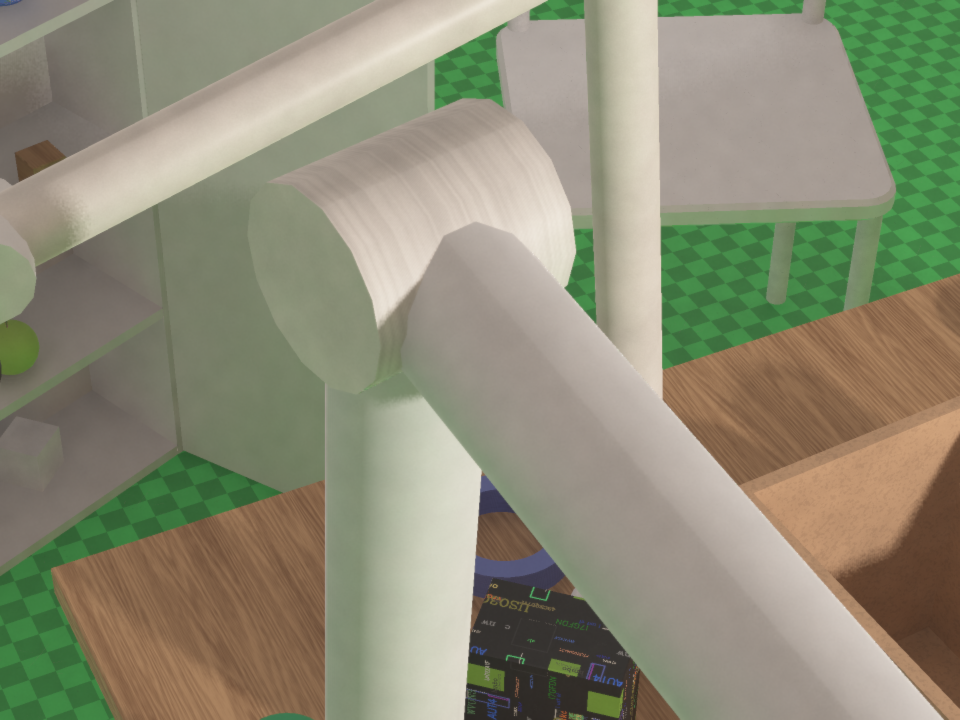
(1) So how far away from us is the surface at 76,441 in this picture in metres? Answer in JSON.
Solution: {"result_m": 2.8}
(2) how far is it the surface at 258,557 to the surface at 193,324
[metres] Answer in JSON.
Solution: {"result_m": 1.1}
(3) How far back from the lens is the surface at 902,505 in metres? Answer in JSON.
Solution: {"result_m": 1.4}
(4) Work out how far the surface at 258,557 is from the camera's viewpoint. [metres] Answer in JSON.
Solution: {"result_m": 1.6}
